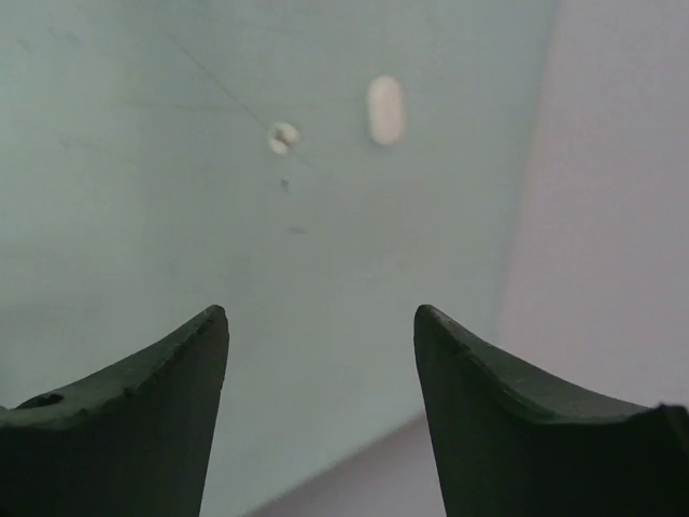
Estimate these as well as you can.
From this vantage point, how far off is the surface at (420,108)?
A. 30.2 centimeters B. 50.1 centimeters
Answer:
B. 50.1 centimeters
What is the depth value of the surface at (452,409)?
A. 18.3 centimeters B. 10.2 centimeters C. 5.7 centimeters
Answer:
B. 10.2 centimeters
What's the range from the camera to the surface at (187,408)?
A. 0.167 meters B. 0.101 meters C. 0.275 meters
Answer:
B. 0.101 meters
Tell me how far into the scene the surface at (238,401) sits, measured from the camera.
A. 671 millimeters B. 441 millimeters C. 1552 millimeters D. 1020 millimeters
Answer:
B. 441 millimeters
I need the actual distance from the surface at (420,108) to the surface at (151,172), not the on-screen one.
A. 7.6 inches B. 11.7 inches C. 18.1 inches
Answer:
B. 11.7 inches
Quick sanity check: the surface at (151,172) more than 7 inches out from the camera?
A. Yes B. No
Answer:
A. Yes
